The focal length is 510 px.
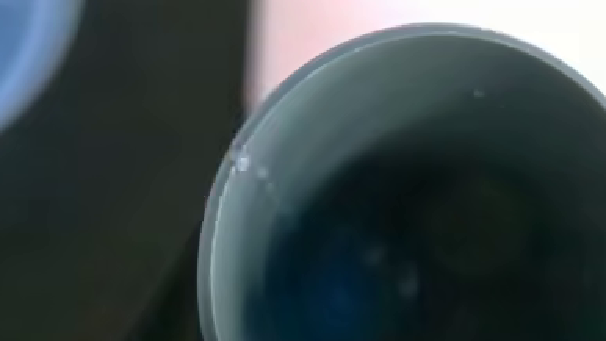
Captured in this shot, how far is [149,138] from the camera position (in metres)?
0.327

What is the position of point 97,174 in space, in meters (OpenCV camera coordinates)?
(-0.109, 0.003, 0.295)

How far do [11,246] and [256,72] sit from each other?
22.2cm

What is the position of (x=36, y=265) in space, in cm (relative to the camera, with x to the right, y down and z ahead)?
(-13.3, 4.9, 27.3)

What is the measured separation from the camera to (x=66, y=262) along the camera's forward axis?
0.958 ft

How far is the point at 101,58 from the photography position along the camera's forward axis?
27.7cm

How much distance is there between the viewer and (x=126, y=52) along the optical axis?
291 mm

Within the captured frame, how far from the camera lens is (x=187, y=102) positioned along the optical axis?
1.155ft

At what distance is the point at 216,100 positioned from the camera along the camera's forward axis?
0.382m

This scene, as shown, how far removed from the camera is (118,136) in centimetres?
30.1

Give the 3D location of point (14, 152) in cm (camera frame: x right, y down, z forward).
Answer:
(-12.6, -0.7, 24.7)

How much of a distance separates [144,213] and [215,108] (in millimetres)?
91

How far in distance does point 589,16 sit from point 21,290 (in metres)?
0.422

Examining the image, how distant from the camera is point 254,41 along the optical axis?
40.8cm

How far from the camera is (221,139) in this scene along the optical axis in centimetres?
40.3
